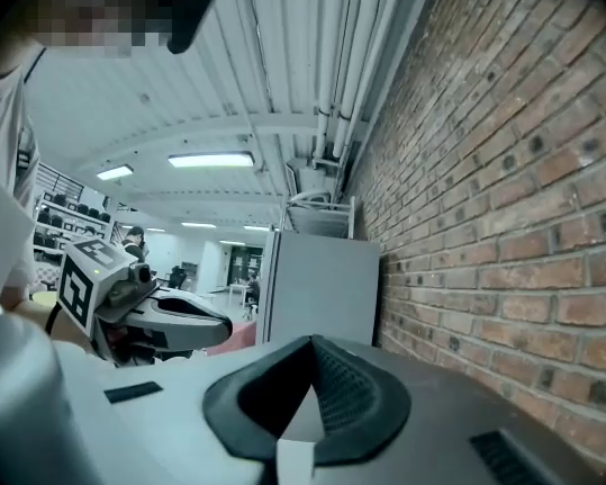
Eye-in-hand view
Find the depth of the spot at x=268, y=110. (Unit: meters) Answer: 1.548
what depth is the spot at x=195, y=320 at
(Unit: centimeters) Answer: 14.2
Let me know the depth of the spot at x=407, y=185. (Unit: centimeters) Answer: 68.0
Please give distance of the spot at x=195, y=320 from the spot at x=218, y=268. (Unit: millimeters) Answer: 4633
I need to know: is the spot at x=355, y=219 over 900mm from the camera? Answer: Yes.
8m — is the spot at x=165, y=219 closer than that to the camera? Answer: Yes.
